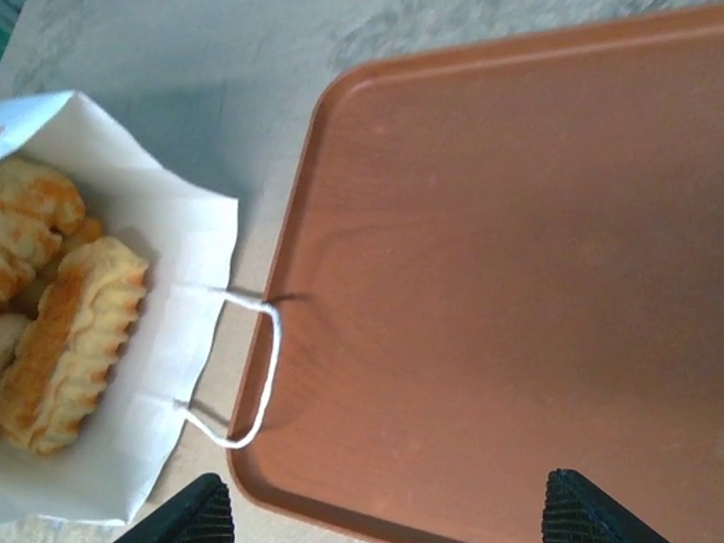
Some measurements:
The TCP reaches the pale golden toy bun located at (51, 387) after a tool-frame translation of 20.5 centimeters to the left, 11.9 centimeters down and 19.9 centimeters forward.
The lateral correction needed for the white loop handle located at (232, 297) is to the left.
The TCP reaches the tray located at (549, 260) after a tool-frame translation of 7.7 centimeters to the right, 2.2 centimeters down and 17.1 centimeters forward.
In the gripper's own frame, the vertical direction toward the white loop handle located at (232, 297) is down.
